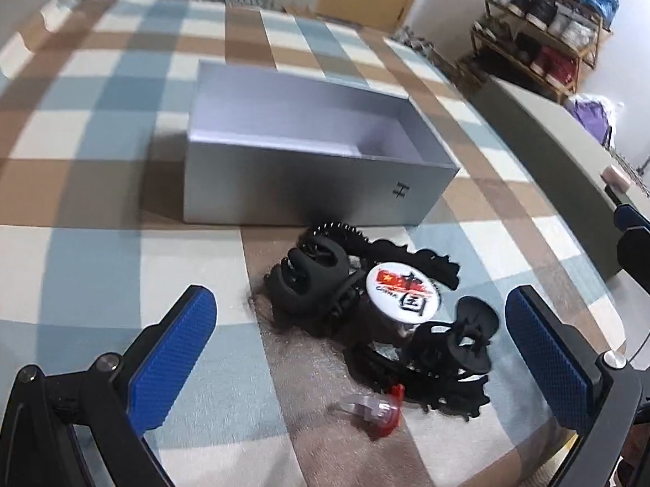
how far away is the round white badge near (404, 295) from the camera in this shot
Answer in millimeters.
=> approximately 174 mm
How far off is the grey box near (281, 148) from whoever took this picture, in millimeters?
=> approximately 176 mm
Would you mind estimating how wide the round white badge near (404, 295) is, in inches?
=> approximately 1.7 in
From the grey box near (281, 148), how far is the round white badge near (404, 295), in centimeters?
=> approximately 10.1 cm
